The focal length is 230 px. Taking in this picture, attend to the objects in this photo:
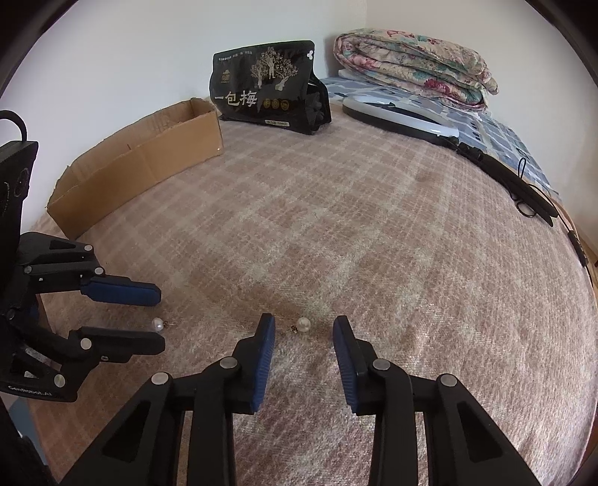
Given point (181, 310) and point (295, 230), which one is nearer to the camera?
point (181, 310)

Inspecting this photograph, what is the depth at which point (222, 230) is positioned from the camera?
0.18m

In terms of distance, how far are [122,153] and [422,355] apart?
1.598ft

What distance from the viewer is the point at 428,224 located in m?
0.18

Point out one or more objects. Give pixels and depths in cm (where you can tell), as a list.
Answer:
- black snack bag (267, 90): 28.5 cm
- folded quilt (415, 67)
- box (142, 165): 20.2 cm
- ring light (400, 116)

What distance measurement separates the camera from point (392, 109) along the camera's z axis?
16.63 inches

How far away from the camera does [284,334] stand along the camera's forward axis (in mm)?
128

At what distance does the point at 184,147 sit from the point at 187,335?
0.22 meters

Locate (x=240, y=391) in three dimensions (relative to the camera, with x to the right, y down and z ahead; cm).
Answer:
(-2.1, 4.4, 6.6)

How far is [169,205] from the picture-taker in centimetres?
20.7

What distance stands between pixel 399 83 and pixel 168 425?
3.813ft

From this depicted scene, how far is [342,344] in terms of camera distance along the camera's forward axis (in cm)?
9.8

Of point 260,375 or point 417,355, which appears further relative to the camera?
point 417,355

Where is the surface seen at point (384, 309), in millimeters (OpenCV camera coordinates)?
(52, 31, 135)

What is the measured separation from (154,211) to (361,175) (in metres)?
0.22

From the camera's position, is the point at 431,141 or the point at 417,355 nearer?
the point at 417,355

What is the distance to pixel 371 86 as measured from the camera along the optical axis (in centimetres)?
69.5

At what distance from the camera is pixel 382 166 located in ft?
0.80
